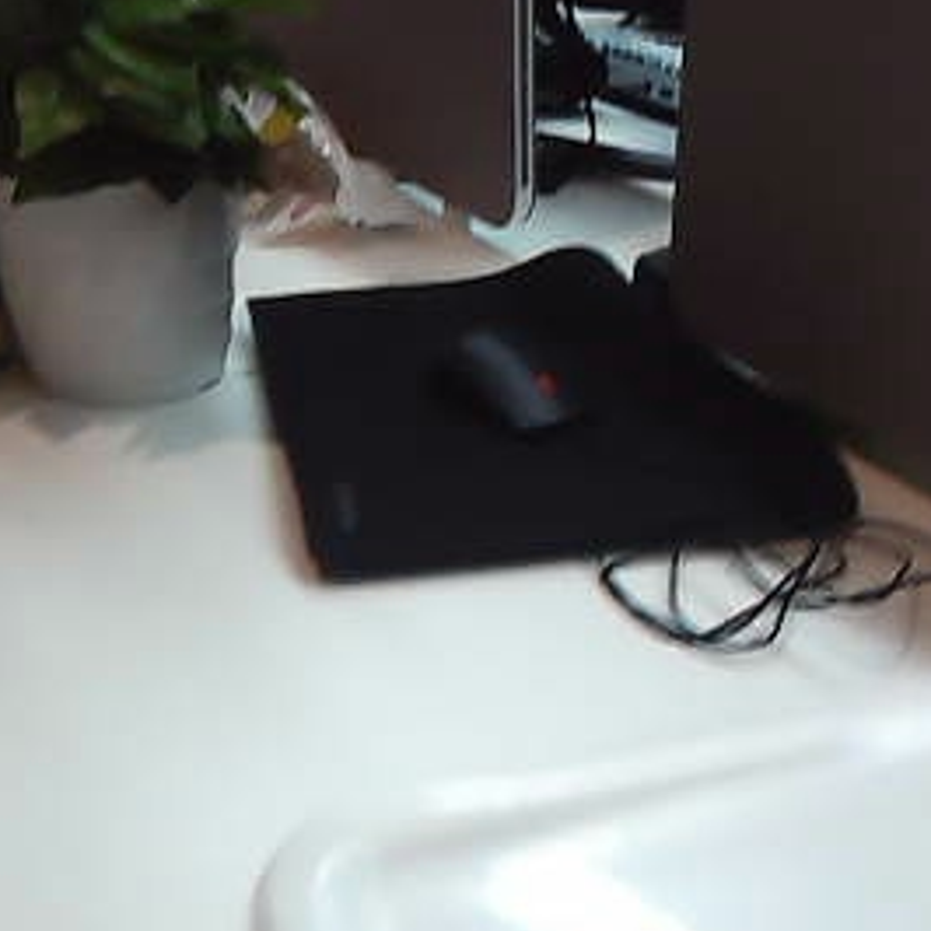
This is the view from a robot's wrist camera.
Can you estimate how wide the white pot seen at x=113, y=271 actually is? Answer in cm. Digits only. 12.5
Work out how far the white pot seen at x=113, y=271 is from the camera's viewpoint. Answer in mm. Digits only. 862
